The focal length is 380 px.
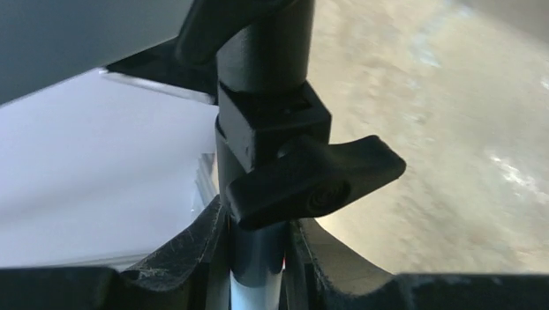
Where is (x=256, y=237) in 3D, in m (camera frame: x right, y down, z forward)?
(-0.005, 0.024, 0.111)

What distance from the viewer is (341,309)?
4.8 cm

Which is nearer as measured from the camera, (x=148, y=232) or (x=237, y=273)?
(x=237, y=273)

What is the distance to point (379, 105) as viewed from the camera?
0.307 metres

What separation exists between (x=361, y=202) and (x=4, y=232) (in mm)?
732

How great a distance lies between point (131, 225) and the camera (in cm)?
83.9

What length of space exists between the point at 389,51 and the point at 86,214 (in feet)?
2.313

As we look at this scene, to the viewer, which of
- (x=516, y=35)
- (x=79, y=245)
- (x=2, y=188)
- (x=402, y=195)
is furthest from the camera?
(x=79, y=245)

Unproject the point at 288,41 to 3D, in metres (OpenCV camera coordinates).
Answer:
(0.003, -0.023, 0.080)

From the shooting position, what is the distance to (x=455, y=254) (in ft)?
0.813

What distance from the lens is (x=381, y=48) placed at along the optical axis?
30.1 cm

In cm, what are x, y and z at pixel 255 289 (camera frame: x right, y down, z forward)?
(-0.6, 4.4, 12.5)

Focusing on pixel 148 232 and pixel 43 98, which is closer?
pixel 43 98

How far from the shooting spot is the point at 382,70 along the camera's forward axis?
30.1 cm

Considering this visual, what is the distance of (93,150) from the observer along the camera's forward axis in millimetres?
689

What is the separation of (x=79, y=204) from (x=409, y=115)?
693 mm

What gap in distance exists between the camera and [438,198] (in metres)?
0.259

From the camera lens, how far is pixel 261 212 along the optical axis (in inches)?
3.01

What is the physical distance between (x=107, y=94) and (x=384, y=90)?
498mm

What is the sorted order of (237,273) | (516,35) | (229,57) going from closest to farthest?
(229,57), (237,273), (516,35)

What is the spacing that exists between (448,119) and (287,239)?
0.576 feet

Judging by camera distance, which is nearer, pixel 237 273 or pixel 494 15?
pixel 237 273

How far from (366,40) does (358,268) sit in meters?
0.272
